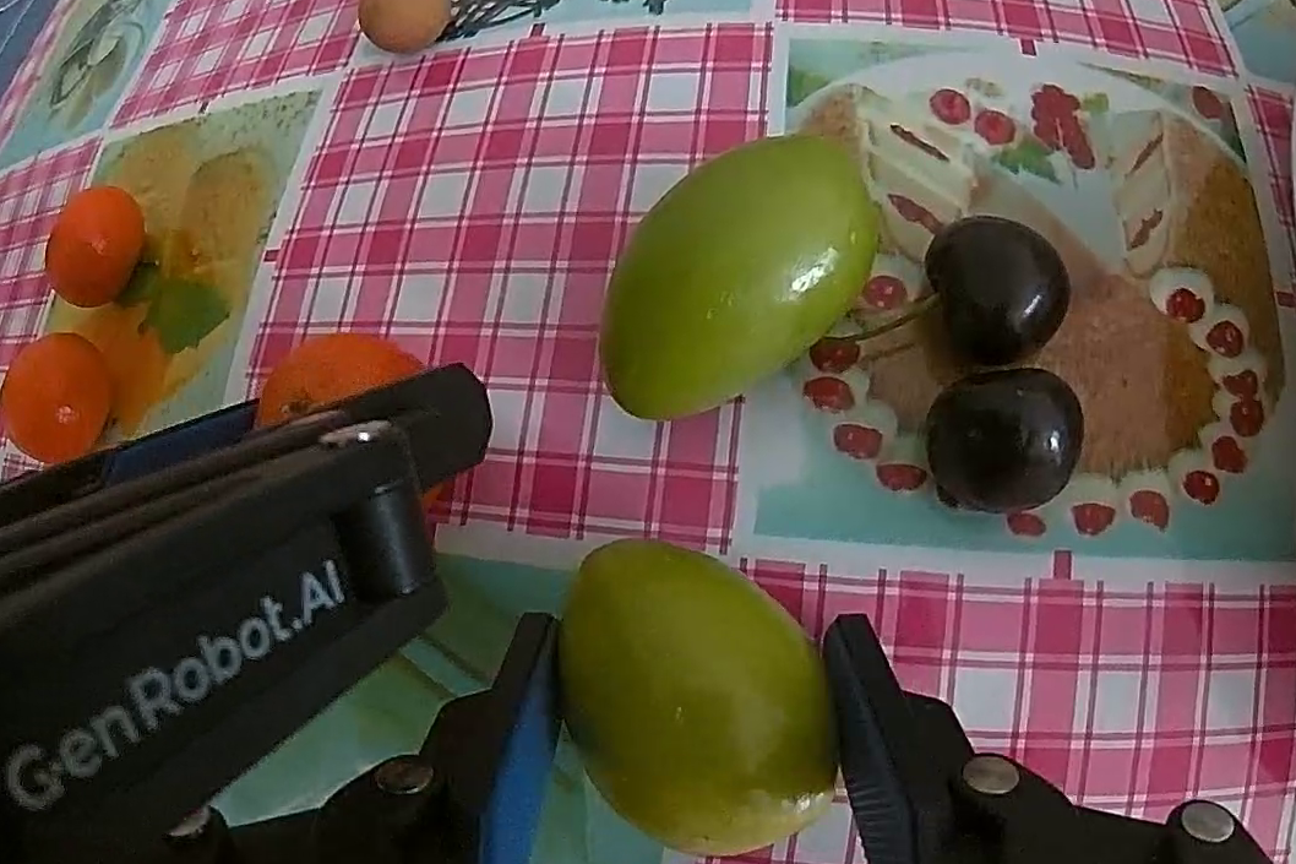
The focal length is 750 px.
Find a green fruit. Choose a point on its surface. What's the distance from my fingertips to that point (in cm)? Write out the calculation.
Where the fingertips would meet: pixel (692, 649), depth ≈ 12.9 cm
Green fruit: pixel (693, 691), depth ≈ 9.7 cm
Forward = object depth - fingertip depth = 9.7 - 12.9 = -3.2 cm
Right of the fingertips ≈ 0.0 cm
Down from the fingertips ≈ -0.3 cm
Straight-line distance = √(forward² + right² + down²) = √((-3.2)² + 0.0² + (-0.3)²) = 3.2 cm
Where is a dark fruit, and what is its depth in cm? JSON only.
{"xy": [1007, 432], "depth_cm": 11.0}
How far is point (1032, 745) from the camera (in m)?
0.116
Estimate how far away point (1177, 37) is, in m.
0.142
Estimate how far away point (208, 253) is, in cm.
17.6
